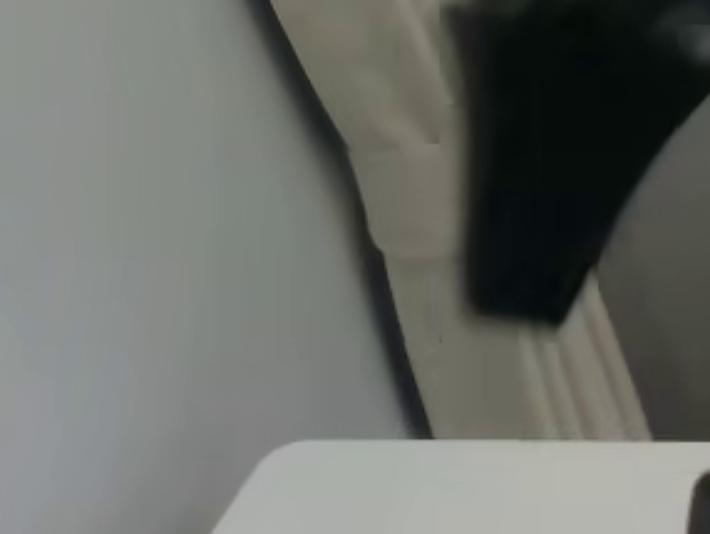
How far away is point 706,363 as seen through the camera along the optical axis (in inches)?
57.59

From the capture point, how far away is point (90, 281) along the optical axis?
3.030ft

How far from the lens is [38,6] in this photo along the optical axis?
88.5cm

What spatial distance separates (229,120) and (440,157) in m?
0.17

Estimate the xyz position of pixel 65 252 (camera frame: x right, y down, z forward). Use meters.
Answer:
(-0.174, -0.009, 0.903)

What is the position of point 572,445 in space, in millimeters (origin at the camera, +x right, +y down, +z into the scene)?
(128, 106, 920)

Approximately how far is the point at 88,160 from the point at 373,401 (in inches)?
15.73

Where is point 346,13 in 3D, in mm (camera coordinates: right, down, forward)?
(-6, -180, 1077)

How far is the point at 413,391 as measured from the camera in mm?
1296

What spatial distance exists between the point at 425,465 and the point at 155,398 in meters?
0.18

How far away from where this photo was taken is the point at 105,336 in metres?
0.94

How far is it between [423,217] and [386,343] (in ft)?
0.42

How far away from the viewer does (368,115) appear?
1.13m

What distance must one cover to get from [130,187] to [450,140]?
27.7 centimetres

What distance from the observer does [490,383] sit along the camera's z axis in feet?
4.11

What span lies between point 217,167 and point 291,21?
0.13 metres

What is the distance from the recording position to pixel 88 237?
0.92 m

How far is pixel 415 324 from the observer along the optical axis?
124.6cm
